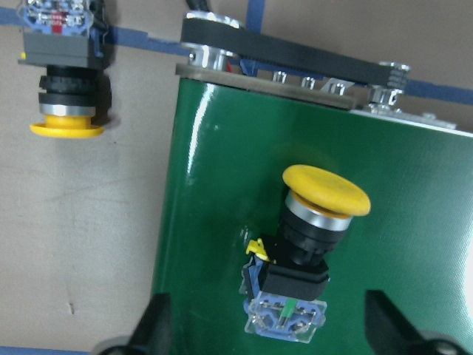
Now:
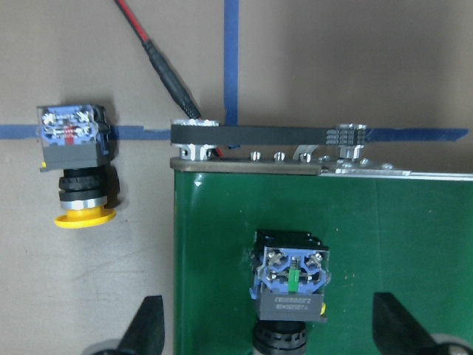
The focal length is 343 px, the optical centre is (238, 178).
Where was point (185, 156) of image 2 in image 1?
[196, 62]
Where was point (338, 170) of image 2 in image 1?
[373, 110]
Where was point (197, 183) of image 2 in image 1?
[206, 97]
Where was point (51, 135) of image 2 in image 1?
[35, 19]
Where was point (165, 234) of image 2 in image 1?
[158, 164]
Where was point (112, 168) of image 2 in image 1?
[106, 78]
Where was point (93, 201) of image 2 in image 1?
[78, 109]
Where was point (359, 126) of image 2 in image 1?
[402, 66]
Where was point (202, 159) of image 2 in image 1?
[215, 68]
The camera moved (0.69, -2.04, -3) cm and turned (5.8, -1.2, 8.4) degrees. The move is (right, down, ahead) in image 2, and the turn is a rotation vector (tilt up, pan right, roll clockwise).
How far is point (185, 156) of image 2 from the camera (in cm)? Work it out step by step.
Same point in image 1: (196, 62)
Lens distortion: small
Corrected for the turn = (196, 62) rotated by (-5.8, 1.2, -8.4) degrees = (191, 106)
Shift in y = 106 - 156 = -50 px
Pixels from centre = 106 - 178 = -72 px
Depth = (focal length * move down - pixels from centre * move ahead) / shift = (343 * (-2.04) - (-72) * (-3)) / (-50) = (-699.72 - 216) / (-50) = -915.72 / (-50) = 18.3 cm
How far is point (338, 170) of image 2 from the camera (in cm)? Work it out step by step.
Same point in image 1: (373, 110)
Lens distortion: small
Corrected for the turn = (373, 110) rotated by (-5.8, 1.2, -8.4) degrees = (370, 126)
Shift in y = 126 - 170 = -44 px
Pixels from centre = 126 - 178 = -52 px
Depth = (focal length * move down - pixels from centre * move ahead) / shift = (343 * (-2.04) - (-52) * (-3)) / (-44) = (-699.72 - 156) / (-44) = -855.72 / (-44) = 19.4 cm
